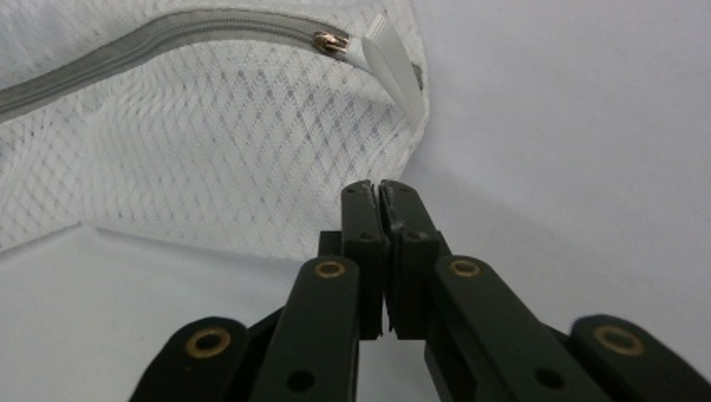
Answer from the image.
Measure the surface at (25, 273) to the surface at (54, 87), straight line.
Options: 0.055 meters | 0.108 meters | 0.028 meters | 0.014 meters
0.108 meters

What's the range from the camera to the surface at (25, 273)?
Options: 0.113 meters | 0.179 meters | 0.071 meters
0.179 meters

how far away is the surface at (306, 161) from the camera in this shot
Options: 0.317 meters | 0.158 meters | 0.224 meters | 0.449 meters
0.158 meters

